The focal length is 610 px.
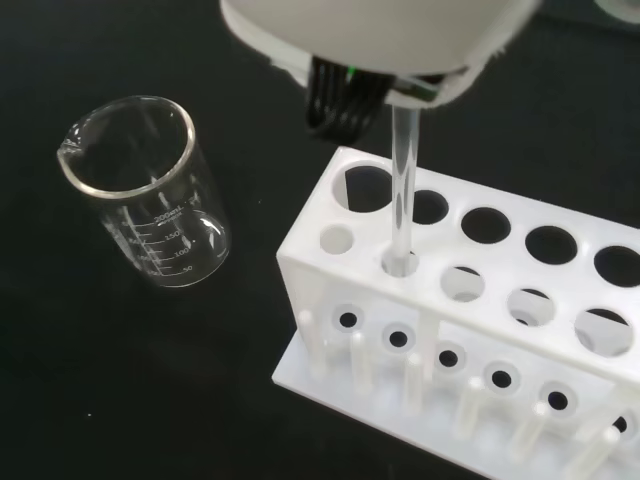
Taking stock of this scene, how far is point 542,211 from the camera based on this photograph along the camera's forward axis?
279mm

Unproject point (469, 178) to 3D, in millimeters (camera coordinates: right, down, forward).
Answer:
(97, -42, 406)

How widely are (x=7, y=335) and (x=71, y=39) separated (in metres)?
0.28

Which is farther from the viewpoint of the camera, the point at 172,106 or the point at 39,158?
the point at 39,158

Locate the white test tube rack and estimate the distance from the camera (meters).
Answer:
[480,331], 0.255 meters

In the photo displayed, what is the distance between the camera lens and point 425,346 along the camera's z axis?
28.7 centimetres

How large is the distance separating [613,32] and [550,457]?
1.092 feet

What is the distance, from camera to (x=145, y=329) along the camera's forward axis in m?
0.37

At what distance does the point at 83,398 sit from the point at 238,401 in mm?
88

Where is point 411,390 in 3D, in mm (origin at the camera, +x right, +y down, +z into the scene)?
(42, 71, 292)

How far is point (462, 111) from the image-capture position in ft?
1.44

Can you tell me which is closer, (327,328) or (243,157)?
(327,328)

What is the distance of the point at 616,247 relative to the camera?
10.65 inches

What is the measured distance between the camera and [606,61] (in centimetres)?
45.3

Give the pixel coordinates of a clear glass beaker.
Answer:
(151,191)

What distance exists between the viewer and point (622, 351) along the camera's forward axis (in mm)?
253

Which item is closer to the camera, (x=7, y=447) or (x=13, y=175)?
(x=7, y=447)

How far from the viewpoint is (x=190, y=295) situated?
0.38m

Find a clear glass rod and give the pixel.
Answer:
(402, 191)

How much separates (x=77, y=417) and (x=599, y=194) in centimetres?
33.8
